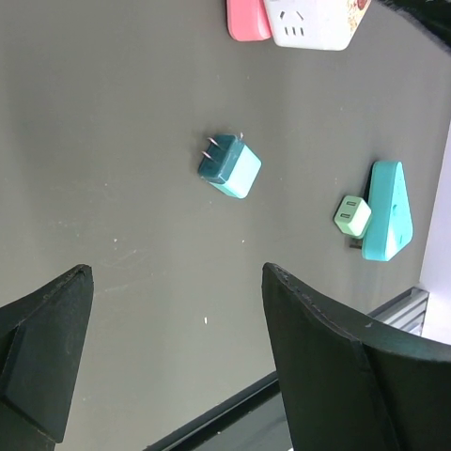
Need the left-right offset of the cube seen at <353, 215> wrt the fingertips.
Right 222 mm
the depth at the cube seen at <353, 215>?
Around 458 mm
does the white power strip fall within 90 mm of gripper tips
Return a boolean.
False
